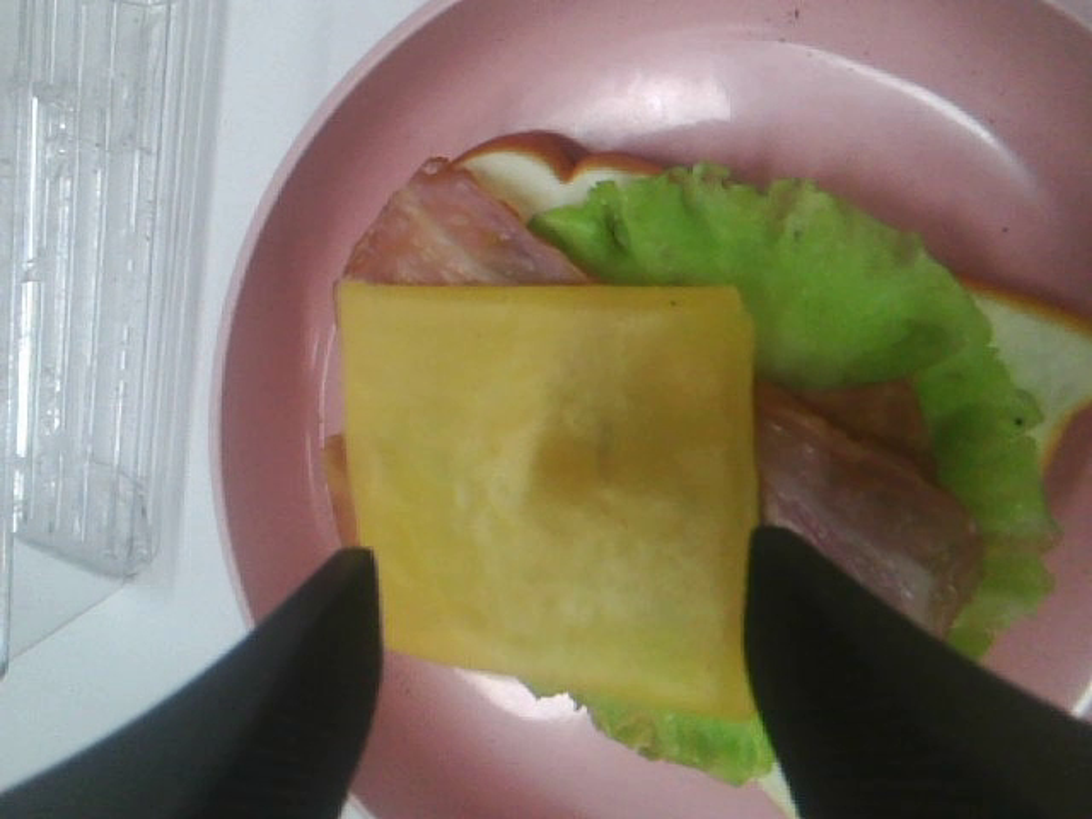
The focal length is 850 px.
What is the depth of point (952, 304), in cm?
13.7
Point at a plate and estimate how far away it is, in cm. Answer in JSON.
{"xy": [939, 111], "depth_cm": 15.2}
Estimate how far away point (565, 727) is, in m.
0.202
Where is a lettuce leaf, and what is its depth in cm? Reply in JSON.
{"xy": [843, 290], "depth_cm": 14.4}
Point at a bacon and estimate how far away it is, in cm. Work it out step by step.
Pixel: (441, 231)
Opposite edges: (466, 171), (466, 284)
Apparent span = 284 - 171 = 113 px
Real span ≈ 2.2 cm
Depth = focal length × real span / apparent span = 850 × 2.2 / 113 = 16.5 cm
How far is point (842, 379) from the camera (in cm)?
14.5
